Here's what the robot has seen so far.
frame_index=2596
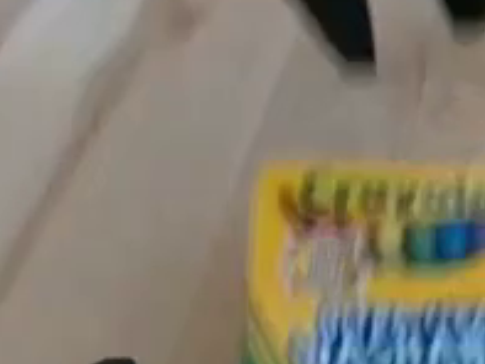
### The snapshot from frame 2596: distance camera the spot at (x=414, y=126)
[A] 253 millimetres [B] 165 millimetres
[A] 253 millimetres

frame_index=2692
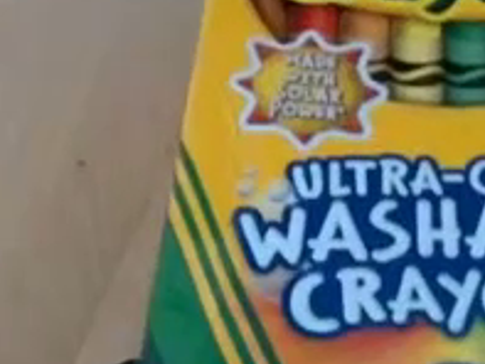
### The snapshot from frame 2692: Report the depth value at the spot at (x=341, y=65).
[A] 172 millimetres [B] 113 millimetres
[B] 113 millimetres

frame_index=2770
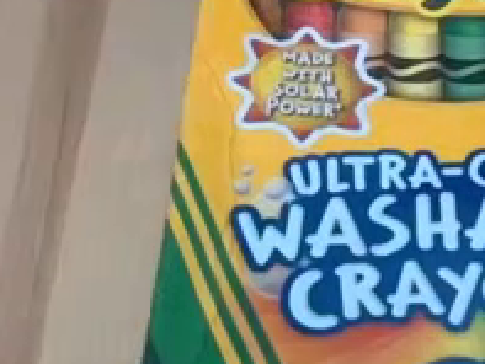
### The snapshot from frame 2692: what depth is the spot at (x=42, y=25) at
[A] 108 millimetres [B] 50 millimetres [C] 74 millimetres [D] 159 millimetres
[D] 159 millimetres

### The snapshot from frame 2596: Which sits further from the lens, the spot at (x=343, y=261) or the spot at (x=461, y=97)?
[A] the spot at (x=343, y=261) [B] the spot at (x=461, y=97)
[B] the spot at (x=461, y=97)

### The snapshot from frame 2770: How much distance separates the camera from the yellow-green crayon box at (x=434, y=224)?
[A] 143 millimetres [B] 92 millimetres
[B] 92 millimetres

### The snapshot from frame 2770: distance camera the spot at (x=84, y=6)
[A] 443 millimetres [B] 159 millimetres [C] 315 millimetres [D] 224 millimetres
[C] 315 millimetres

